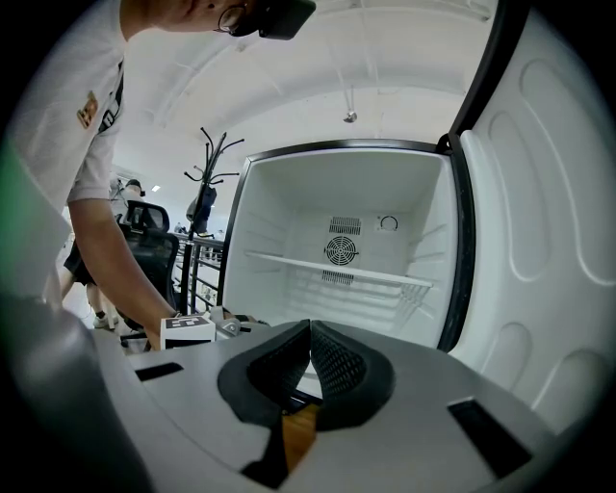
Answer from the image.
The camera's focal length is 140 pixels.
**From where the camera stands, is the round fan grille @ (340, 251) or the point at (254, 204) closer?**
point at (254, 204)

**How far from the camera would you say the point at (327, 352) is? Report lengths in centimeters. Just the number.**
7.5

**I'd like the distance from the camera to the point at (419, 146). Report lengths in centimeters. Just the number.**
17.9

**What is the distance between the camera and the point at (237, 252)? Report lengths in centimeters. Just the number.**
31.3

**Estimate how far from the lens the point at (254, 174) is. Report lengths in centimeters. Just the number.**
31.9

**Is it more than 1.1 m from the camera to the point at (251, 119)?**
Yep.

